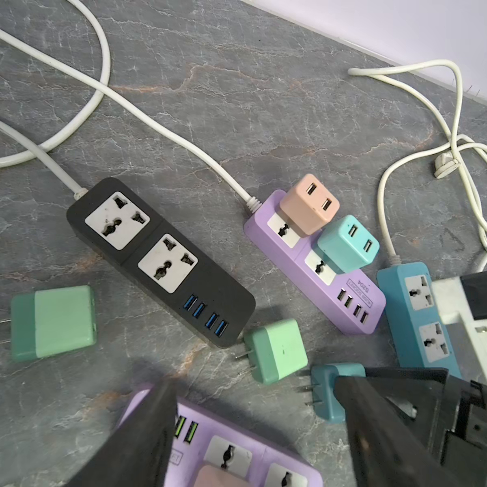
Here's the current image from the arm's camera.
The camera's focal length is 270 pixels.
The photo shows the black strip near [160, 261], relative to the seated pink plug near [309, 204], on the left.
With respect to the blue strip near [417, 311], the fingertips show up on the left side of the frame.
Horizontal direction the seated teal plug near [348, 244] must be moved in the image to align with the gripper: left.
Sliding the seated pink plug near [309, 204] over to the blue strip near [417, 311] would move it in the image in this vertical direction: down.
